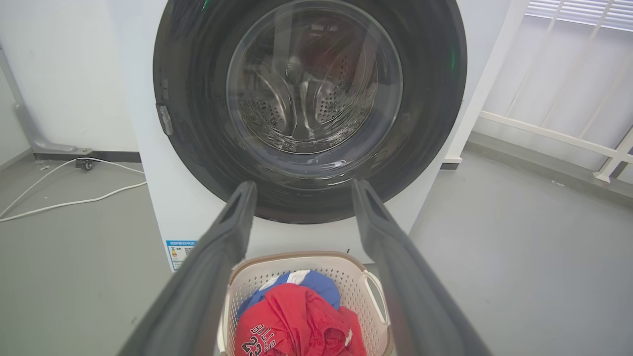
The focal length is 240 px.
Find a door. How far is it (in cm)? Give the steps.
Pixel: (198, 148)
Endpoints: (158, 111), (457, 111)
Size in the image = 457 - 158 = 299 px
Real size ≈ 48.7 cm
Depth = focal length · real size / size in the image = 240 · 48.7 / 299 = 39.1 cm
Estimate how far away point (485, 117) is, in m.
1.756
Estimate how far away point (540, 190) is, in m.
1.258
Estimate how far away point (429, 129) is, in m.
0.436
